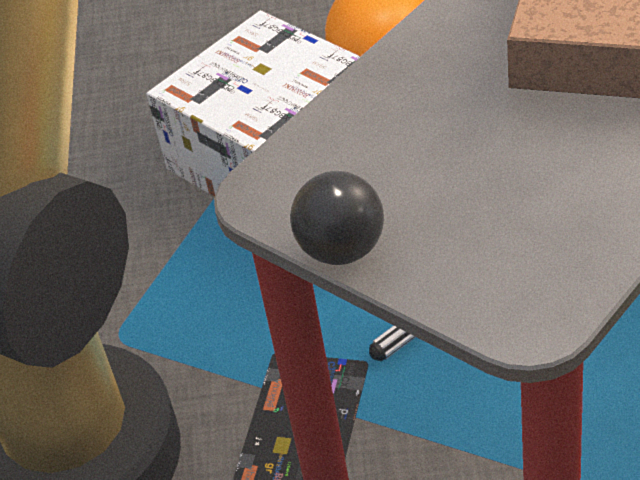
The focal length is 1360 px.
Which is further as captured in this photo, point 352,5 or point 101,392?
point 352,5

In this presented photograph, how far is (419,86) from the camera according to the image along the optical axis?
512mm

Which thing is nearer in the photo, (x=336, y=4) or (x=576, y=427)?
(x=576, y=427)

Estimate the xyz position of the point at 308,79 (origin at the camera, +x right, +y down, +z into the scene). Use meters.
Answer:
(-0.007, -0.095, 0.807)

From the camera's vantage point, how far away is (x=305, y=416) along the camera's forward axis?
1.857ft

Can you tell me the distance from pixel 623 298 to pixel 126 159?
0.504m

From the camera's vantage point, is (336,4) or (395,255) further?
(336,4)

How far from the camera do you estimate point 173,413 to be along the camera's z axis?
0.695 metres

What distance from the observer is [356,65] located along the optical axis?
525mm

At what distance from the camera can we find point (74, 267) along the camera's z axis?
0.578 metres

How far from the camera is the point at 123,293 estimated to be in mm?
790

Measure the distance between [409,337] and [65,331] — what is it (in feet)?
0.704

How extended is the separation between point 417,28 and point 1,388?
0.251 metres

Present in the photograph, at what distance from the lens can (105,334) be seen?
770 millimetres

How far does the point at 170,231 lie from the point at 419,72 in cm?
33.6

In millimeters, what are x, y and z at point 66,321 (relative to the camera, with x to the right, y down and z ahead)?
(-109, 35, 584)

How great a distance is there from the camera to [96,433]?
2.154 feet
